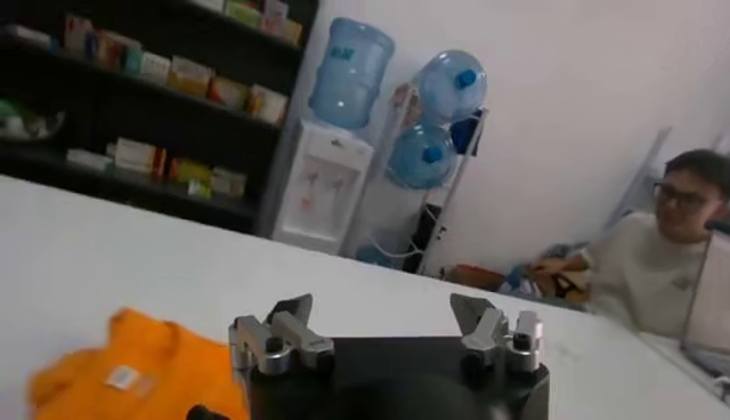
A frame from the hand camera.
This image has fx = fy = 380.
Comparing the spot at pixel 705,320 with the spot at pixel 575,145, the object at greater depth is the spot at pixel 575,145.
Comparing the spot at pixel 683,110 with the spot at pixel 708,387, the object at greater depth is the spot at pixel 683,110.
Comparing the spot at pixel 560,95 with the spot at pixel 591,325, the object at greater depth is the spot at pixel 560,95.
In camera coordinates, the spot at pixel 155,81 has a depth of 4.7 feet.
